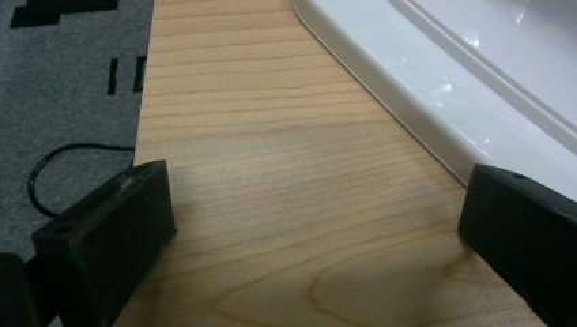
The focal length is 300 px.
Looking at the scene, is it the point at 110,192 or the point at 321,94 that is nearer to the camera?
the point at 110,192

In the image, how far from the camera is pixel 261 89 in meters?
0.122

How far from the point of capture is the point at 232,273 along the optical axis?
0.093 m

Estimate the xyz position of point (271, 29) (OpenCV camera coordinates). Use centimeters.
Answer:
(-0.8, -6.2, 13.7)

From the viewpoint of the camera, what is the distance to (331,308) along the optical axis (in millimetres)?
89

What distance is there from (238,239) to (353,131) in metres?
0.058

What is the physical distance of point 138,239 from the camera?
0.226ft

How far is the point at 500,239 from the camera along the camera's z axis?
7.3cm

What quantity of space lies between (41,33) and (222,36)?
1207 millimetres

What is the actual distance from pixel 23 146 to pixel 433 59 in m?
1.037

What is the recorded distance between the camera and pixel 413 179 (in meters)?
0.106

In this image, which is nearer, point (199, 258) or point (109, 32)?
point (199, 258)

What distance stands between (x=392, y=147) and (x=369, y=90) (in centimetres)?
2.7

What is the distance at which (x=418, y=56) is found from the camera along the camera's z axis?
11.7 centimetres

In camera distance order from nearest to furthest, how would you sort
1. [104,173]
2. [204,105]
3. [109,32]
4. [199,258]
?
[199,258]
[204,105]
[104,173]
[109,32]

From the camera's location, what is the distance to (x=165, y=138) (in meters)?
0.113

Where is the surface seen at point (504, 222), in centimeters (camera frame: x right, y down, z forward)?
(5.2, 1.4, 7.1)

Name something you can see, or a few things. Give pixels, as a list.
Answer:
- cable (52, 153)
